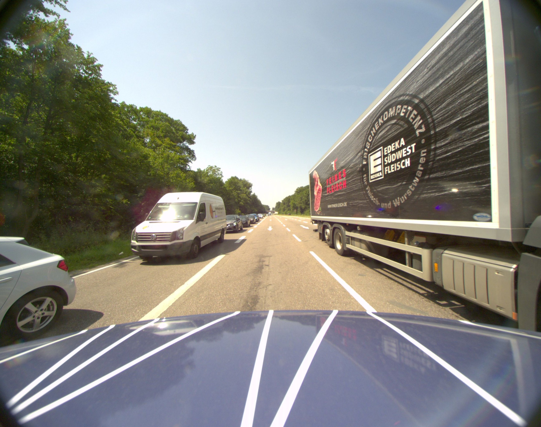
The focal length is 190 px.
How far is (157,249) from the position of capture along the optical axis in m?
5.91

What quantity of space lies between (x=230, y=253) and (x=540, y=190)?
7.93 metres

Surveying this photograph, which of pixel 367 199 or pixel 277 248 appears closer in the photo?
pixel 367 199

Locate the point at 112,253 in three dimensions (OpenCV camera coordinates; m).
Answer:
(-6.47, 1.55, 7.72)

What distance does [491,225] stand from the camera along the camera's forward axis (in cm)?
192

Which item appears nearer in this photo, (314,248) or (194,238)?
(194,238)

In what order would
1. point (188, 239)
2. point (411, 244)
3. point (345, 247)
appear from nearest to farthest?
point (411, 244) → point (345, 247) → point (188, 239)

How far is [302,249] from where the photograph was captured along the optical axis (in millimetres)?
8508

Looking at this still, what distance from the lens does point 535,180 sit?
5.78 ft

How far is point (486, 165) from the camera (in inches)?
77.2

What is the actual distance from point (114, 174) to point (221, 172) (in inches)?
2310

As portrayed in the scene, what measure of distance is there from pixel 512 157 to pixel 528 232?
72cm

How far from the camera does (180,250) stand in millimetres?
6047

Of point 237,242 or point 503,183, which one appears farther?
point 237,242

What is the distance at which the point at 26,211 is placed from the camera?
10.4m

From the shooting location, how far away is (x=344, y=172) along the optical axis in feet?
17.8

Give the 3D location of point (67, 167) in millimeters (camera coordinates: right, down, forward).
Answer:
(-15805, -3686, 14710)

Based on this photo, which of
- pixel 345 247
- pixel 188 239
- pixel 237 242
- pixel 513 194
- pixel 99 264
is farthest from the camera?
pixel 237 242

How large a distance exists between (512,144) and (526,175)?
314mm

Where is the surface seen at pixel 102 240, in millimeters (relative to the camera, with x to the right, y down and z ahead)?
(-8057, 1176, 9037)

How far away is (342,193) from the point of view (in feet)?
18.8

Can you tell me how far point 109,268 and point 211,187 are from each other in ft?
117

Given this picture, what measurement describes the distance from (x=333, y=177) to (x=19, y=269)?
274 inches
